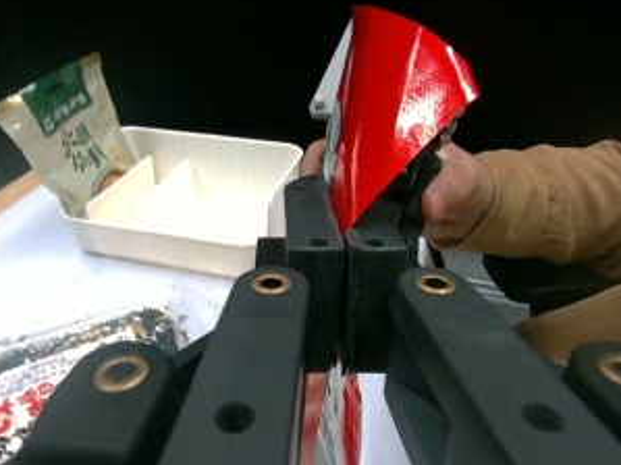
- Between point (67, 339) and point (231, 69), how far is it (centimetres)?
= 82.5
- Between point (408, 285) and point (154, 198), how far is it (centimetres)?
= 44.4
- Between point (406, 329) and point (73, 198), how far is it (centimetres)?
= 45.5
